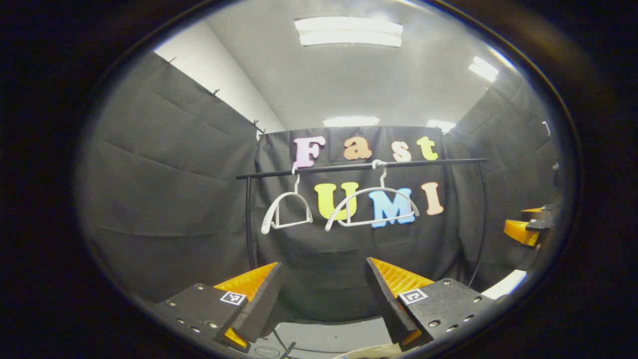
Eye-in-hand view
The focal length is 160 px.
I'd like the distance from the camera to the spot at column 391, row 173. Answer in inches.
44.4 inches.
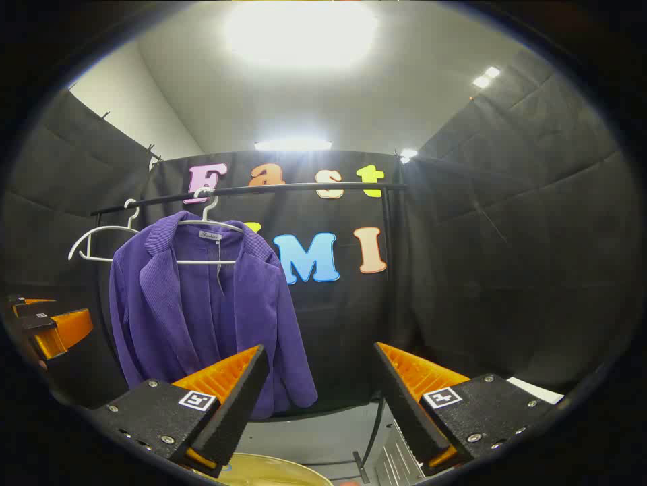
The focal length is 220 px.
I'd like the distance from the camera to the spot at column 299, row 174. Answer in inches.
51.5 inches.
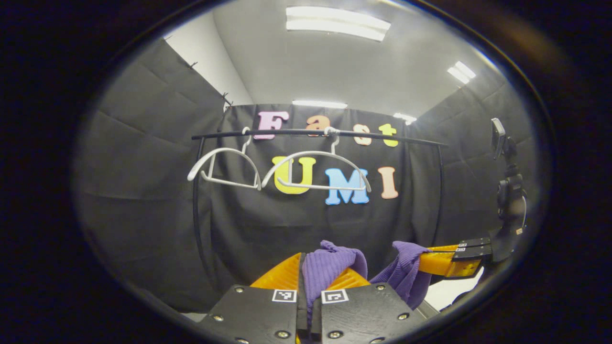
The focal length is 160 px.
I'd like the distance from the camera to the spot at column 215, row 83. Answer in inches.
55.2 inches.
